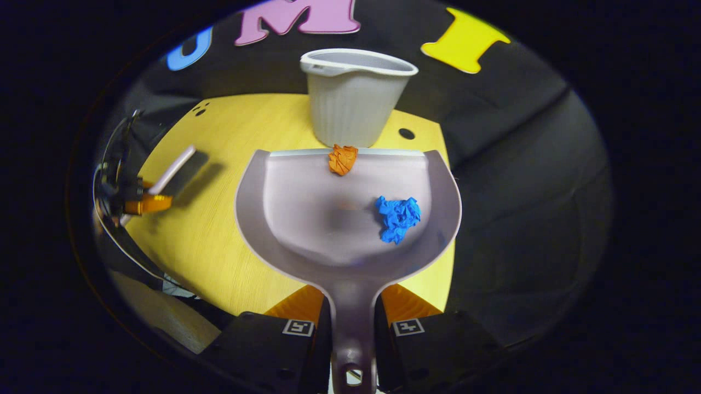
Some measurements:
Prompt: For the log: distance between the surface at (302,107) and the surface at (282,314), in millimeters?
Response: 572 millimeters

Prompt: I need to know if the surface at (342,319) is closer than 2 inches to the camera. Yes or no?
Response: no

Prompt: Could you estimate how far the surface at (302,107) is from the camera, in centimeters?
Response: 45.9 centimeters

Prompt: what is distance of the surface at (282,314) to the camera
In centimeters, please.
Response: 7.5 centimeters

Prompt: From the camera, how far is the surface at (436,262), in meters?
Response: 0.313 meters

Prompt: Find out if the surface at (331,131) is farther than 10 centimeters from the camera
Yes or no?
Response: yes

